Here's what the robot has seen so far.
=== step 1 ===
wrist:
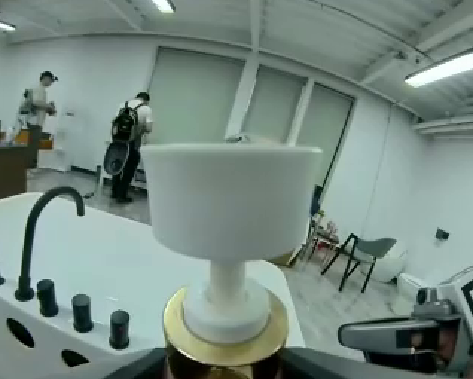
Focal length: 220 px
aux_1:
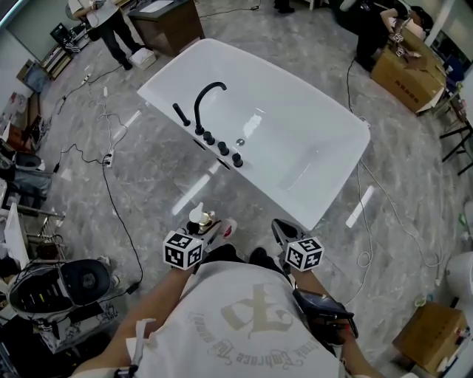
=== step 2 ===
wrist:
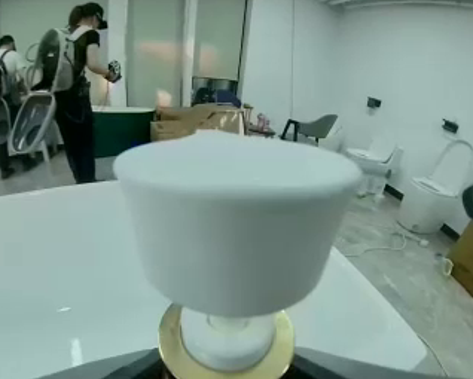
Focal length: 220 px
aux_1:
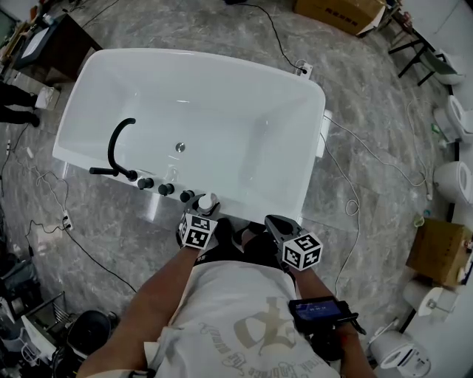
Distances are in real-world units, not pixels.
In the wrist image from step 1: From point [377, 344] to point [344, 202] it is 4.00 meters.
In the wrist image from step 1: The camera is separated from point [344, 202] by 3.79 meters.
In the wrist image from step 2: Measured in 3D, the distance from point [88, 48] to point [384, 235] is 2.76 meters.
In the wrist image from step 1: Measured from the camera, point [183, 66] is 3.88 meters away.
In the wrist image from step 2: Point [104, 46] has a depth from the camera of 2.62 meters.
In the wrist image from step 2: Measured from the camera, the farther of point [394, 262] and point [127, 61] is point [127, 61].
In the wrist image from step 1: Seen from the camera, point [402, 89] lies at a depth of 3.28 meters.
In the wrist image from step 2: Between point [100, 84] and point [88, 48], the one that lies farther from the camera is point [100, 84].
